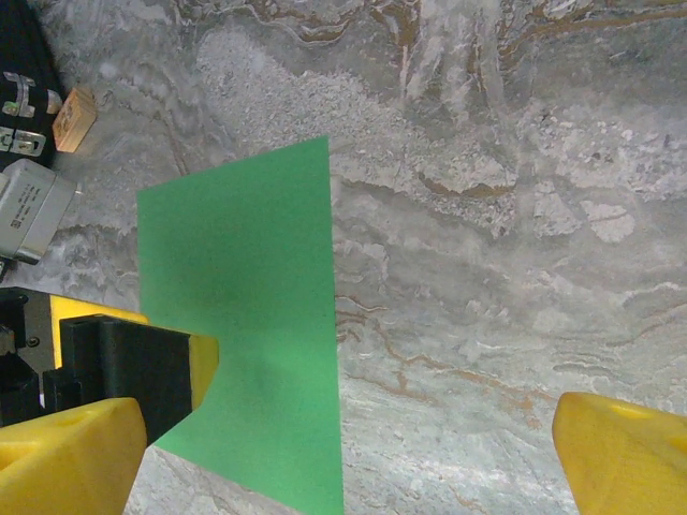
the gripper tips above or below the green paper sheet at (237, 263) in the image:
below
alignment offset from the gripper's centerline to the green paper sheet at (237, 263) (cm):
6.5 to the left, then 3.9 down
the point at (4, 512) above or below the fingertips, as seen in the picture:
below
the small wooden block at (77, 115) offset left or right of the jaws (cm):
23.4 to the left
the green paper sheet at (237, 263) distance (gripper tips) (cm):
17.6
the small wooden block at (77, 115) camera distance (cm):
36.4
